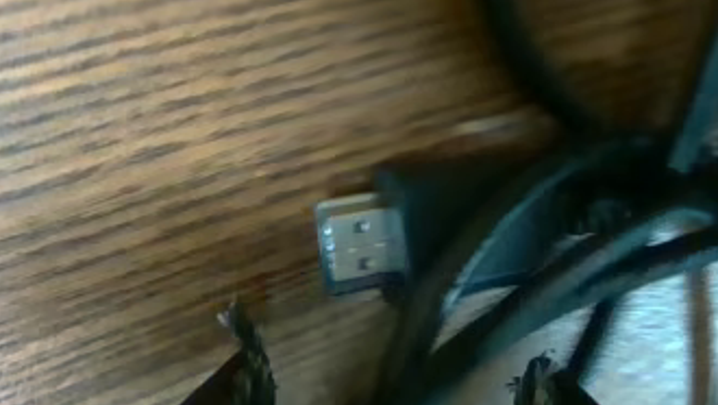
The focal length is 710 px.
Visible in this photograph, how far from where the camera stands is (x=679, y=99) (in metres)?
0.126

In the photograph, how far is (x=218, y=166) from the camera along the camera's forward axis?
9.8cm

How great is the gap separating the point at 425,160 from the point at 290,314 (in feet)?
0.102

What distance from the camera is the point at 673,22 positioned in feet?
0.394

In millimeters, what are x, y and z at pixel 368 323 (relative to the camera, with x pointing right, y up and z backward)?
(2, -19, -114)

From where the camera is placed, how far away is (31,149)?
8.9cm

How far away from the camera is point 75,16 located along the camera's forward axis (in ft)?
0.280

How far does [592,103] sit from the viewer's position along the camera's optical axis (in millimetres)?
118

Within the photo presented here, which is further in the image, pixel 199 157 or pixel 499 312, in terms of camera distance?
pixel 499 312

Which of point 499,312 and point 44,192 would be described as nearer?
point 44,192

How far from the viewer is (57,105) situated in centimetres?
8.8

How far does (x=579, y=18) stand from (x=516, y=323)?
0.169 ft

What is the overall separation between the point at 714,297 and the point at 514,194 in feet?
0.210

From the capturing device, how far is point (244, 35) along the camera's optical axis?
0.307 feet

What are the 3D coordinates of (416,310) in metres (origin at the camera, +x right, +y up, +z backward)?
(0.009, -0.016, -0.111)

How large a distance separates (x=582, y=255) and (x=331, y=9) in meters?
0.058

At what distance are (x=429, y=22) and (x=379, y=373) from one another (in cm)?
5.6

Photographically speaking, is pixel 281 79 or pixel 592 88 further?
pixel 592 88

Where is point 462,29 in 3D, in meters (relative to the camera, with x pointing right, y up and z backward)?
(0.016, 0.026, -0.105)

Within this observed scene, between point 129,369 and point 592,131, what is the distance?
0.081 metres

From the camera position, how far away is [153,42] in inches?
3.53
